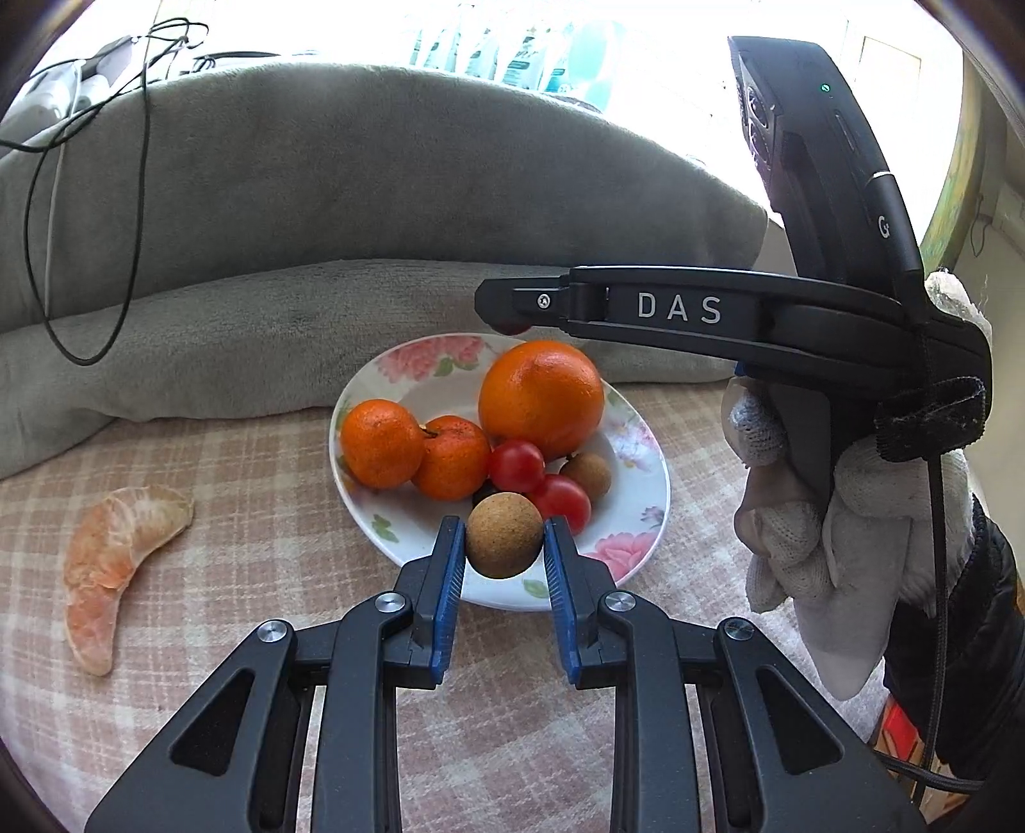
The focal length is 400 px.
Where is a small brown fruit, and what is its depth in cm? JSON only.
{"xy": [587, 475], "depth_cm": 19.5}
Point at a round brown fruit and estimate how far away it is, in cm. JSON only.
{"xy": [503, 536], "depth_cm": 11.3}
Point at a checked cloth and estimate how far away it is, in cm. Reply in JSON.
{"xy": [225, 481], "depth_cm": 16.7}
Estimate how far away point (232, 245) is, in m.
0.168
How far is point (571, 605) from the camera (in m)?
0.080
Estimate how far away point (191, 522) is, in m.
0.145
